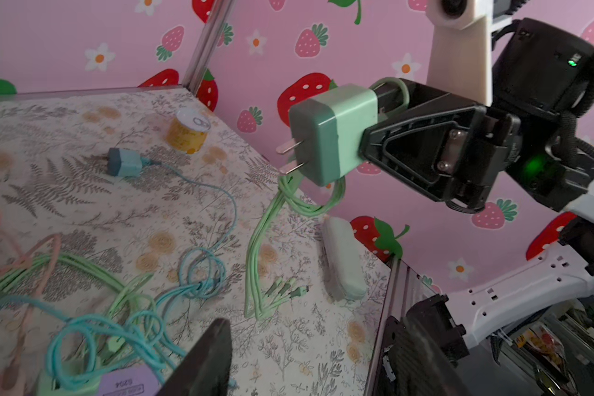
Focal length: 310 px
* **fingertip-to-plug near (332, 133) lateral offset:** 0.010 metres right
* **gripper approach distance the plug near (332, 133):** 0.089 metres
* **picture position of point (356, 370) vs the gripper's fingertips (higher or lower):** lower
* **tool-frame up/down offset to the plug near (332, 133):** 0.024 metres up
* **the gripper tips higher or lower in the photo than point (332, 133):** lower
